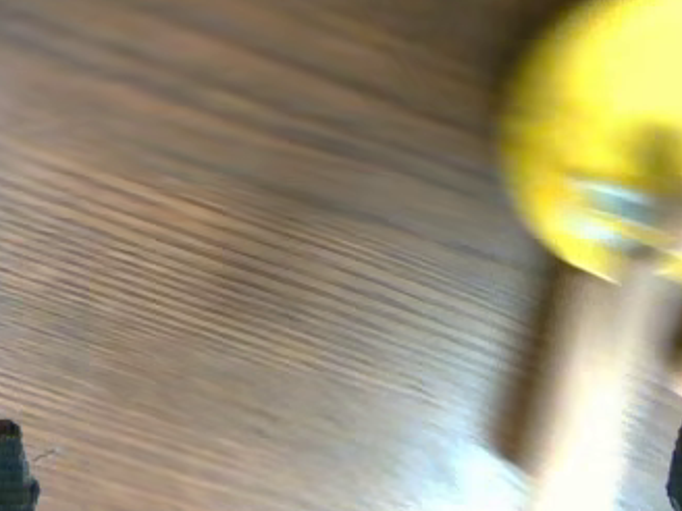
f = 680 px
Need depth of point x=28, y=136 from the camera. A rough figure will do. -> 11 cm.
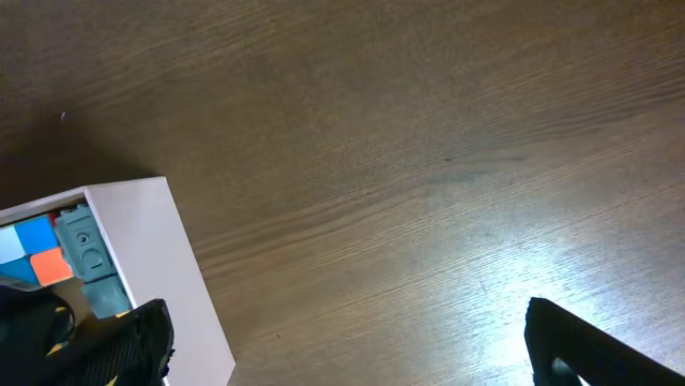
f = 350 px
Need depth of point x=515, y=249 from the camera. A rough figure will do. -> 33 cm.
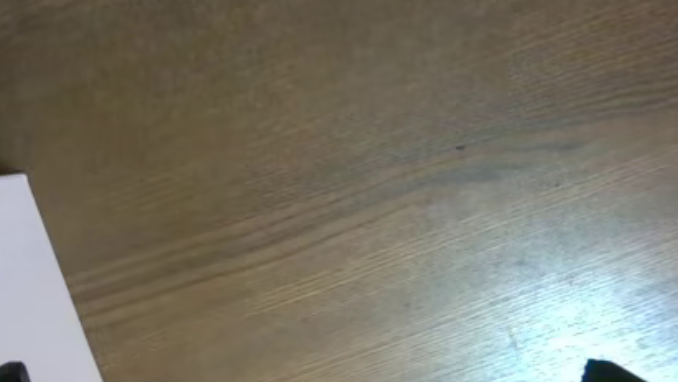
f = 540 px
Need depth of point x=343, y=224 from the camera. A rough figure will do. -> 32 cm.
